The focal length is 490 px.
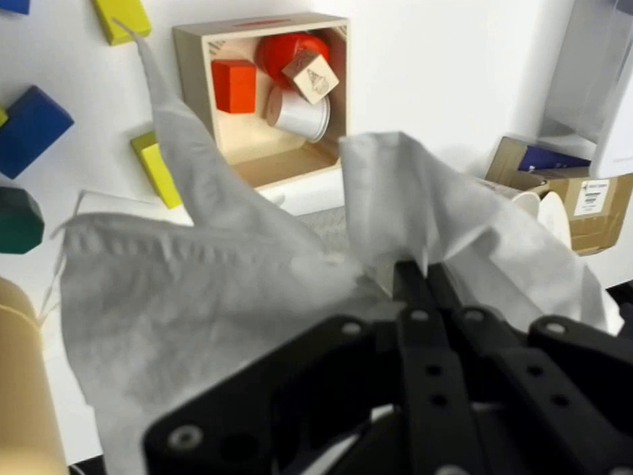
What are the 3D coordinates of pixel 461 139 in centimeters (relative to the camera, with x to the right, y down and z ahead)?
(19.6, -13.2, 65.9)

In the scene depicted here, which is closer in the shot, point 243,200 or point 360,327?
point 360,327

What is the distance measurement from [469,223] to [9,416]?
10.94 inches

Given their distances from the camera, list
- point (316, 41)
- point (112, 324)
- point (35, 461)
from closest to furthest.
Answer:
point (112, 324) < point (35, 461) < point (316, 41)

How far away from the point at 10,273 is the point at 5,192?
0.08 m

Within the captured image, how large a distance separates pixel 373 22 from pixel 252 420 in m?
0.49

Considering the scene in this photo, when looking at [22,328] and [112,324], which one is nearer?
[112,324]

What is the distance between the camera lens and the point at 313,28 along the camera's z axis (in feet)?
1.34

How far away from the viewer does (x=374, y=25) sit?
0.50 metres

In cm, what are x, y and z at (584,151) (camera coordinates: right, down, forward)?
(45.4, -14.6, 82.5)

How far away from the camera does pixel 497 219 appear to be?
16.3 centimetres

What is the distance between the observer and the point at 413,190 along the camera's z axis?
0.548ft

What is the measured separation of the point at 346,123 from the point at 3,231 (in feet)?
0.97

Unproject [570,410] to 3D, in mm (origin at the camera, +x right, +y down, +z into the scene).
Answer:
(44, 30, 84)

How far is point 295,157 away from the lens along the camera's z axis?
0.49 metres

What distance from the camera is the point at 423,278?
152mm

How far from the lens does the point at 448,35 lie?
56.4 centimetres

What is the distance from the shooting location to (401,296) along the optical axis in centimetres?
14.7

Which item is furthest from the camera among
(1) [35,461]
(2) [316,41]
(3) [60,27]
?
(2) [316,41]

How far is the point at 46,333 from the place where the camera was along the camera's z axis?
1.490 ft

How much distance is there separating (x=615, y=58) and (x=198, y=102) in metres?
0.55

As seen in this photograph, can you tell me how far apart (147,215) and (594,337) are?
0.41 metres

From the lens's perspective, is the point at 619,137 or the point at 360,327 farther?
the point at 619,137
